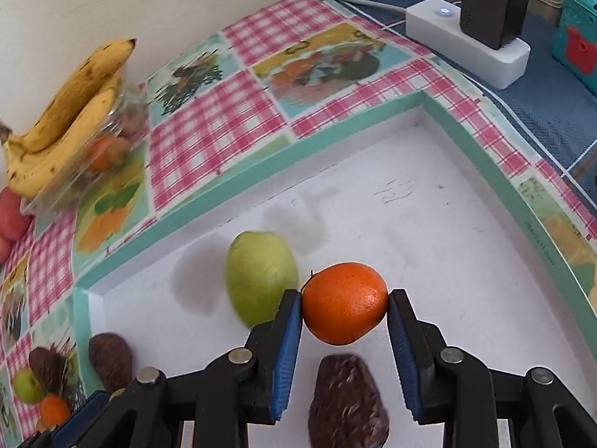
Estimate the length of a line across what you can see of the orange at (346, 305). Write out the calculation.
Actual size: about 3.0 cm
Edge pixels: (328, 266), (361, 337)
Apparent size = sqrt((361 - 328)^2 + (337 - 266)^2) = 78 px
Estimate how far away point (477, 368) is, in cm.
6.7
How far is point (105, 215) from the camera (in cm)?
22.4
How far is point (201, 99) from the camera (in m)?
0.269
